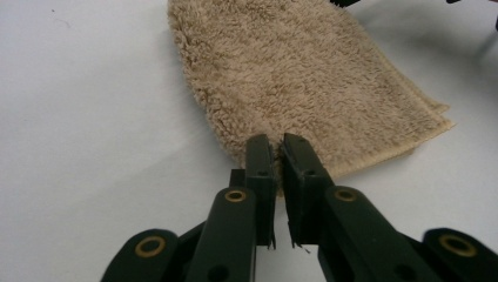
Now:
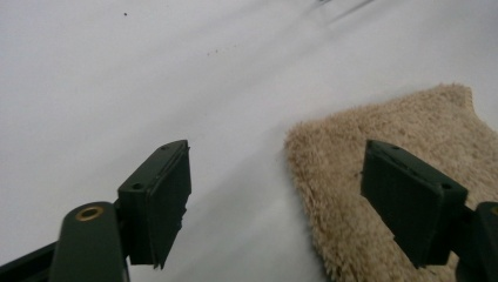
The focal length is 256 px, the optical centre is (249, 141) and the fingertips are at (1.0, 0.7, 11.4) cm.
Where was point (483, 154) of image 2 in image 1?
[345, 32]
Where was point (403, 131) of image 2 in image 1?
[284, 7]
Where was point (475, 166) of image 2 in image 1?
[336, 40]
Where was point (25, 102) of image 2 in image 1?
out of view
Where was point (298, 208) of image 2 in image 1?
[178, 67]
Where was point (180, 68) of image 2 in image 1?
out of view
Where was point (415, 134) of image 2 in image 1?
[293, 11]
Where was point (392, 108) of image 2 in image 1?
out of view
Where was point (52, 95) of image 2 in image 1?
out of view
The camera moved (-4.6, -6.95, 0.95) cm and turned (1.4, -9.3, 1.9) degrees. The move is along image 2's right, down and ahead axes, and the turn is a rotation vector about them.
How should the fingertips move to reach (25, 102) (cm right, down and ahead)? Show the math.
Same point in image 1: out of view, so can't triangulate
Depth by eye ≈ 16.2 cm
Right of the camera ≈ -14.4 cm
Down from the camera ≈ -2.5 cm
From the fingertips = (right, down, depth) - fingertips = (-14.4, -2.5, 16.2) - (1.0, 0.7, 11.4) = (-15.4, -3.2, 4.8) cm
Between the fingers? no
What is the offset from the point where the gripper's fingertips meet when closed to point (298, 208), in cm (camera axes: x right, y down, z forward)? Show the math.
Same point in image 1: (178, 67)
Lens distortion: small
Without the rotation = (178, 67) rotated by (-1.4, 9.3, -1.9) degrees = (219, 78)
Disparity in y = 78 - 208 = -130 px
Pixels from centre = 78 - 141 = -63 px
Depth = (focal length × move down - pixels from centre × move ahead) / disparity = (256 × (-6.95) - (-63) × 0.95) / (-130) = (-1779.2 - (-59.85)) / (-130) = -1719.35 / (-130) = 13.2 cm
Right of the camera = (x - centre x) × depth / focal length = (298 - 249) × 13.2 / 256 = 2.5 cm
Down from the camera = (y - centre y) × depth / focal length = (208 - 141) × 13.2 / 256 = 3.5 cm
From the fingertips = (right, down, depth) - fingertips = (2.5, 3.5, 13.2) - (1.0, 0.7, 11.4) = (1.5, 2.8, 1.8) cm
Between the fingers? no
